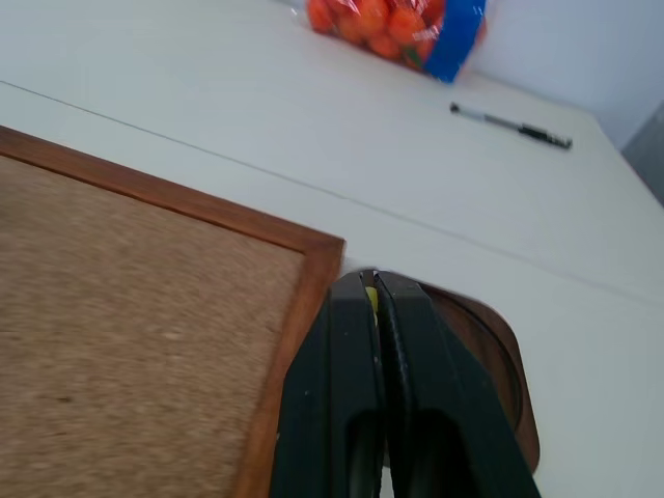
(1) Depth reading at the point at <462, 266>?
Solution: Around 0.250 m.
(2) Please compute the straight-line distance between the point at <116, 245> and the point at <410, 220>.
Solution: They're about 0.177 m apart.
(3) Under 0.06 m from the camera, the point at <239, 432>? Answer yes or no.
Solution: No
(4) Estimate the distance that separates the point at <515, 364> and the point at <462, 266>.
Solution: Estimated: 0.079 m.
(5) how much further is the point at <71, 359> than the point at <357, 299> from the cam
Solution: About 0.056 m.
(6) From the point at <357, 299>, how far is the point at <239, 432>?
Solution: It comes to 0.082 m.
